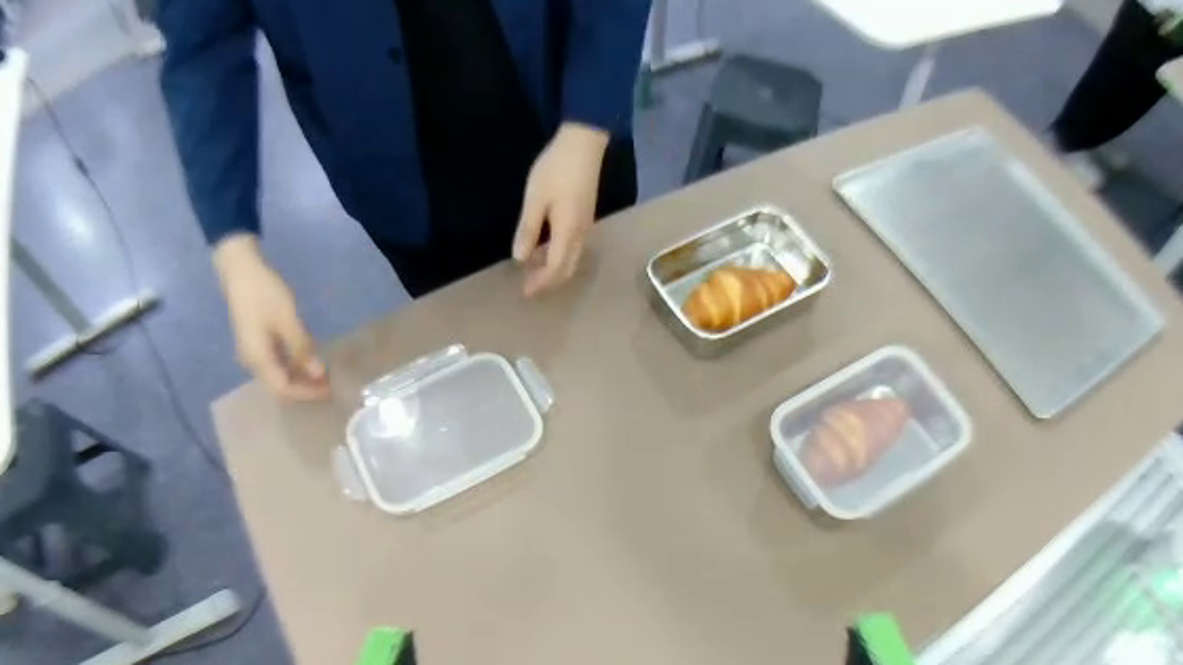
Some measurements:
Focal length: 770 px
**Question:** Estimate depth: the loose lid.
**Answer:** 76.0 centimeters

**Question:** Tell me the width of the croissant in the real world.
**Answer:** 6.1 centimeters

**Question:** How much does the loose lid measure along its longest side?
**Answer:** 23.3 centimeters

